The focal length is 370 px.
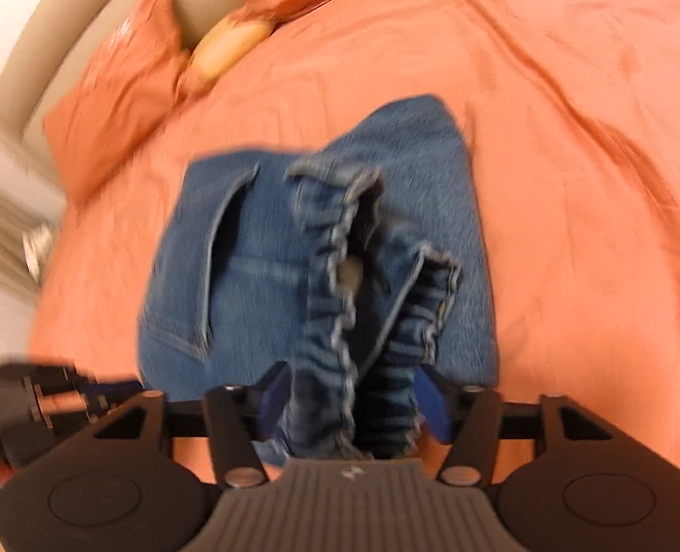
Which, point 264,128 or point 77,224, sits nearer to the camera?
point 264,128

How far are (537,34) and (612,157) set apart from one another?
0.182 metres

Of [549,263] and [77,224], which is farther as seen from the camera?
[77,224]

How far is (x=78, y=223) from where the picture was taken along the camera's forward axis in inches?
36.31

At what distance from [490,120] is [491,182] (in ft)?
0.210

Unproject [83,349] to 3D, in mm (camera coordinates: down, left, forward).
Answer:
(126, 452, 526)

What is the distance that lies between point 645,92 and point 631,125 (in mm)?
47

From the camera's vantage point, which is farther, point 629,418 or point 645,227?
point 645,227

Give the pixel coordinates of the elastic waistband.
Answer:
(339, 306)

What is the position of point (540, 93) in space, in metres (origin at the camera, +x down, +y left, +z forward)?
(-0.152, -0.162, 0.244)

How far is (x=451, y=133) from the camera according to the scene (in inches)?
9.49

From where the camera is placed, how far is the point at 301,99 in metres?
0.433

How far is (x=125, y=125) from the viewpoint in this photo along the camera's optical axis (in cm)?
75.1

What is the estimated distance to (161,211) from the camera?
0.532 meters

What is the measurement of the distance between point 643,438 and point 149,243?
60.2 cm

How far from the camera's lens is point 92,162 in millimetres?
827

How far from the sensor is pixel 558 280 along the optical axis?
18.9cm

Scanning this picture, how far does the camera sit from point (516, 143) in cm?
23.7
